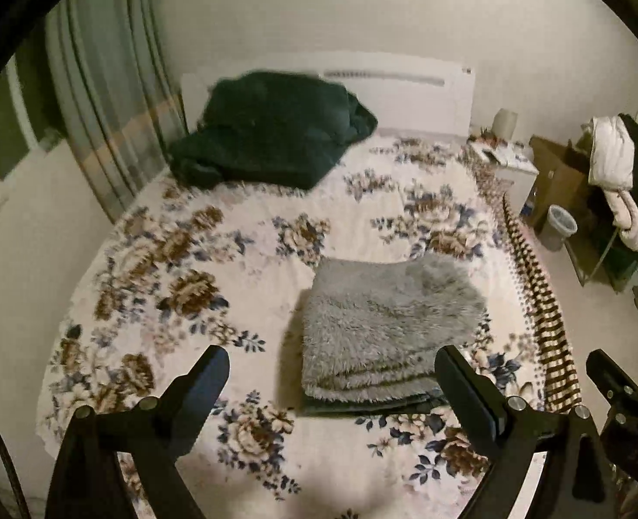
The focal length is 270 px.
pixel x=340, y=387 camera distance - 0.37 metres
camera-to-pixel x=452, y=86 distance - 1.15 metres
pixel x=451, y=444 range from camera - 0.40 metres
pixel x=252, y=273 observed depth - 0.72 metres
